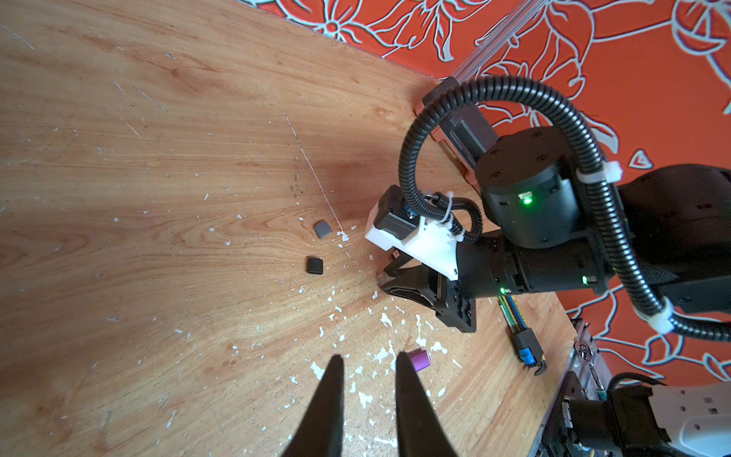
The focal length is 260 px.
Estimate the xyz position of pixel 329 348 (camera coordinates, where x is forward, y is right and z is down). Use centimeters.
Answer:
(25.3, -4.0, 11.8)

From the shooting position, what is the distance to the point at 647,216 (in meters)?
0.15

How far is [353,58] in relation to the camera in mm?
508

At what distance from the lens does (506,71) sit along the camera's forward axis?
732mm

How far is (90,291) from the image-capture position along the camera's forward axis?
0.572ft

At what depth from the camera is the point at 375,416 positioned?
0.833 ft

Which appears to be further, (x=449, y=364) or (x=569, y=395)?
(x=569, y=395)

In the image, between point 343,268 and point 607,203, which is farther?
point 343,268

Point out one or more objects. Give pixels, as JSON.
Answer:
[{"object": "short purple USB drive", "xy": [419, 360]}]

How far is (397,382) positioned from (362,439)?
0.21m

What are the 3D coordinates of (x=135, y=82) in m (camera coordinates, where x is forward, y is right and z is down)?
(0.245, -0.225, -0.125)

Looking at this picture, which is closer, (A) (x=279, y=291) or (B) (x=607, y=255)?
(B) (x=607, y=255)

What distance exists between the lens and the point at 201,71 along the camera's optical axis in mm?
293

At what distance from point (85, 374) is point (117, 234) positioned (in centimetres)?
8.9

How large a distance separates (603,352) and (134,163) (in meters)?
0.98

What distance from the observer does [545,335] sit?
0.52 meters

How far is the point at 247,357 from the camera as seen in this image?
0.21 m

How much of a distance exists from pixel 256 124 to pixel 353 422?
317mm
